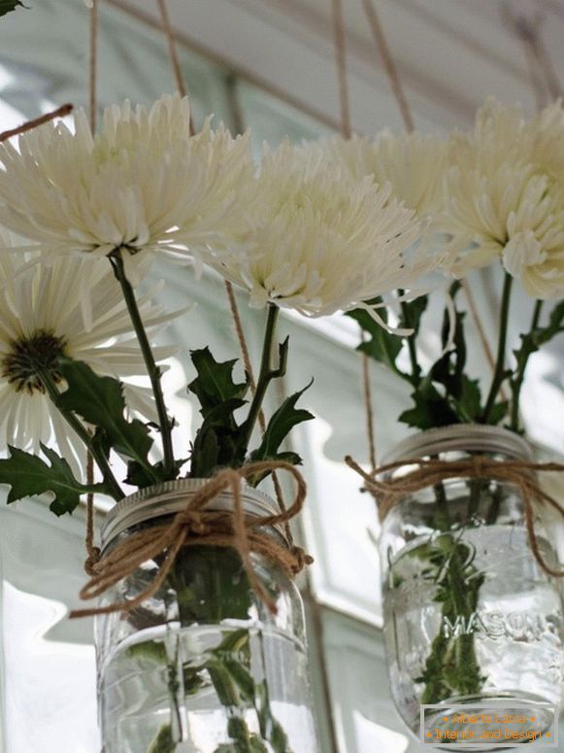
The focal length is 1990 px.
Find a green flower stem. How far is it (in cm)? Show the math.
Location: (148, 361)
Opposite edges: (116, 249), (173, 476)
Size in the image = √((173 − 116)² + (476 − 249)²) = 234 px
Physical size ≈ 8.8 cm
Depth = focal length × physical size ÷ size in the image = 1990 × 8.8 ÷ 234 = 74.8 cm
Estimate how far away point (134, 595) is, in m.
0.73
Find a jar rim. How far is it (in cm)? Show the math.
Location: (171, 505)
Opposite edges: (107, 515), (270, 497)
Size in the image = √((270 − 107)² + (515 − 497)²) = 164 px
Physical size ≈ 6.1 cm
Depth = focal length × physical size ÷ size in the image = 1990 × 6.1 ÷ 164 = 74.0 cm
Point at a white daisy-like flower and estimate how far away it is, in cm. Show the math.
Location: (320, 236)
Opposite edges: (212, 250), (414, 242)
Size in the image = √((414 − 212)² + (250 − 242)²) = 202 px
Physical size ≈ 7.6 cm
Depth = focal length × physical size ÷ size in the image = 1990 × 7.6 ÷ 202 = 74.9 cm
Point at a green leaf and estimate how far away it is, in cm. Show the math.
Location: (215, 414)
Opposite edges: (207, 348), (212, 474)
Size in the image = √((212 − 207)² + (474 − 348)²) = 126 px
Physical size ≈ 4.9 cm
Depth = focal length × physical size ÷ size in the image = 1990 × 4.9 ÷ 126 = 77.4 cm
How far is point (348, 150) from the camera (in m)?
0.90
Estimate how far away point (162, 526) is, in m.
0.73
